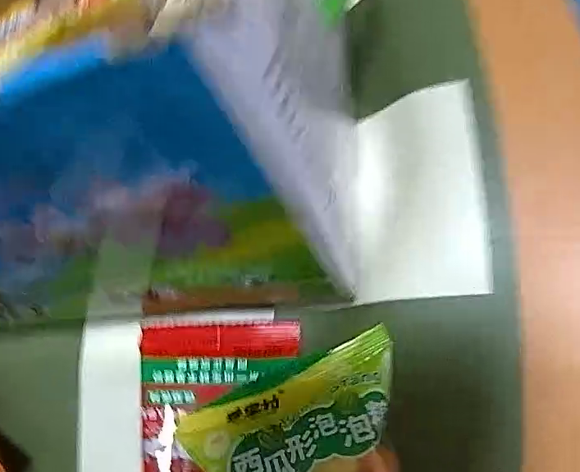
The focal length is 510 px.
Work out whether the surface at x=458, y=369 or the surface at x=8, y=1 is the more distant one. Answer in JSON. -> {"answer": "surface at x=8, y=1"}
